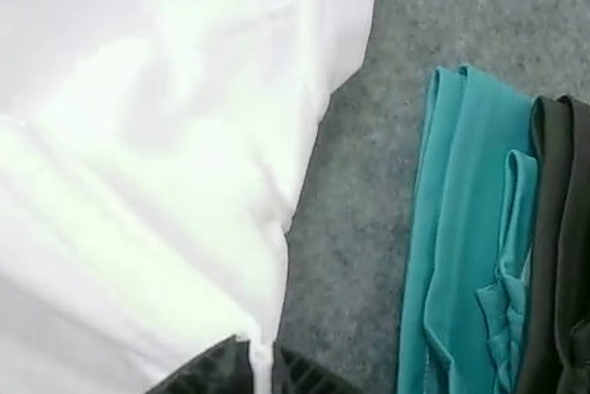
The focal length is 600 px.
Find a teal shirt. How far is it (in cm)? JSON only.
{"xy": [466, 247], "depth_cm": 22.4}
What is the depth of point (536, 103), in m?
0.243
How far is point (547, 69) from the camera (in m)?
0.267
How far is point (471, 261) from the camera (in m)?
0.225
